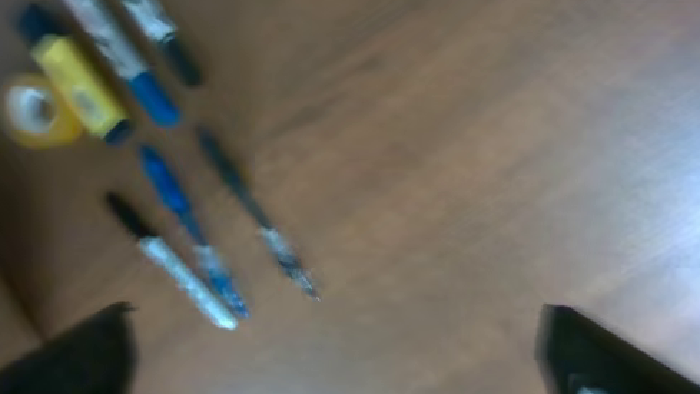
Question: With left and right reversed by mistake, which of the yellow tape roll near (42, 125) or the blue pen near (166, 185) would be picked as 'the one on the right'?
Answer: the yellow tape roll

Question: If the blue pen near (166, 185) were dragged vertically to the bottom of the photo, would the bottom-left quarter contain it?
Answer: yes

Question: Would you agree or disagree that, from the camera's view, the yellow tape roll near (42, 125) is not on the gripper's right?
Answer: agree

